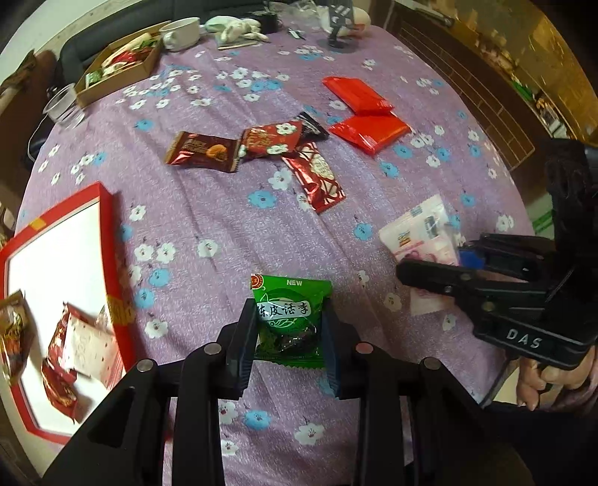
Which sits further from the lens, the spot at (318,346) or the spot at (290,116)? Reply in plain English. Probably the spot at (290,116).
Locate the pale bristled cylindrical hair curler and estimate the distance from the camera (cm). The camera can't see the pale bristled cylindrical hair curler from here.
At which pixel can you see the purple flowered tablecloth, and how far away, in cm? (209,209), 21 cm
